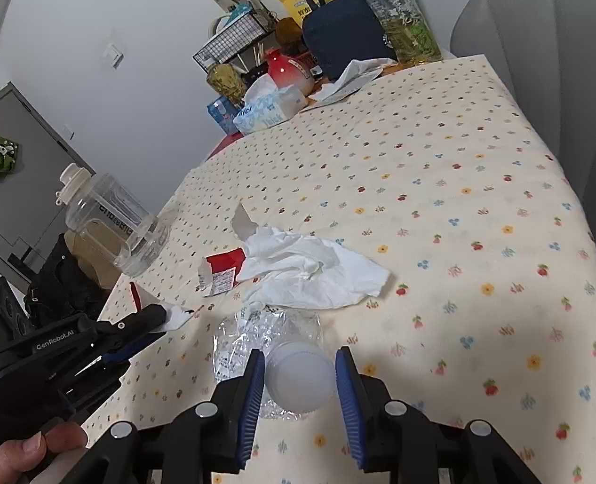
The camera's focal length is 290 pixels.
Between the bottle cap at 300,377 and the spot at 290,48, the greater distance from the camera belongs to the spot at 290,48.
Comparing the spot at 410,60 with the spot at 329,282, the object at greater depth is the spot at 410,60.
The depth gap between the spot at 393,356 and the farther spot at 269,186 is 22.9 cm.
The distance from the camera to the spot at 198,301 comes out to 28.2 cm.
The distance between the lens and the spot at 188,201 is 54.6 cm.
